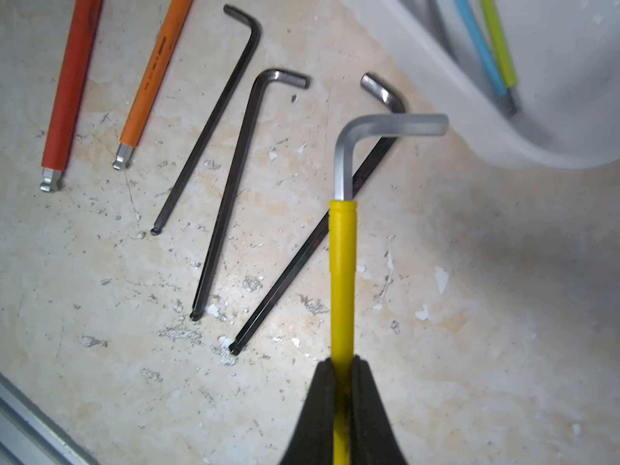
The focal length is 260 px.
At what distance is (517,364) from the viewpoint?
7.32 inches

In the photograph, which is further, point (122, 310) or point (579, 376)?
point (122, 310)

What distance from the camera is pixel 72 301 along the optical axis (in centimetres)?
24.8

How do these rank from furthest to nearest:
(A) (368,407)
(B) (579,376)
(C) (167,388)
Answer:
(C) (167,388)
(B) (579,376)
(A) (368,407)

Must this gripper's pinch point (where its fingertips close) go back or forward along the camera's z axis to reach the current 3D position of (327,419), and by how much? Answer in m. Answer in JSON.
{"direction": "back", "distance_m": 0.028}

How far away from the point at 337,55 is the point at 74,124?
0.234 metres

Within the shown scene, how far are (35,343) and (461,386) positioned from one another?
0.364 m

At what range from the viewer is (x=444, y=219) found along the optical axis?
0.192 meters

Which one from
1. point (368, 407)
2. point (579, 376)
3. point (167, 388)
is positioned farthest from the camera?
point (167, 388)

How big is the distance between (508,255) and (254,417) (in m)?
0.234

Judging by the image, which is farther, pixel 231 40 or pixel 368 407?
pixel 231 40

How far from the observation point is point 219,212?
219 mm

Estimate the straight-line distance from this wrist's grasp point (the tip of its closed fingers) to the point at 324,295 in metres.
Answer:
0.114

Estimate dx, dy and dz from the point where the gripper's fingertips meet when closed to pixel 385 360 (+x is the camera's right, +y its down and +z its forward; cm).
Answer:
(5.1, 4.5, 10.6)

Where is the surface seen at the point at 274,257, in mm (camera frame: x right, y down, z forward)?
(-27, 19, 216)

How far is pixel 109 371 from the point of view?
0.243m

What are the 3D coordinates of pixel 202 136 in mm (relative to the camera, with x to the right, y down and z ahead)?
(-87, -74, 221)

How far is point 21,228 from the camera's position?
0.836 ft

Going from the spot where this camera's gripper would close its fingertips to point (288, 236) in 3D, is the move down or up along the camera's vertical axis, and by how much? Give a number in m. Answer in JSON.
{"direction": "up", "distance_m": 0.047}

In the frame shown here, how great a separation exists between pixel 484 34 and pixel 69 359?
421 mm

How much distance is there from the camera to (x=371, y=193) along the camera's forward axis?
201 millimetres

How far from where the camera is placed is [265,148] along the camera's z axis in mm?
215

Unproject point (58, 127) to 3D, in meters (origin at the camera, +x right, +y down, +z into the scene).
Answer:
(-0.209, -0.082, 0.236)

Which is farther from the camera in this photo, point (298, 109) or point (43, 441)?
point (43, 441)

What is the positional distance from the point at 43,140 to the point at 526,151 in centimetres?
36.8

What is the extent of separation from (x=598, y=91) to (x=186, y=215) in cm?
32.2

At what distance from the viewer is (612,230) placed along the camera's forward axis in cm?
17.2
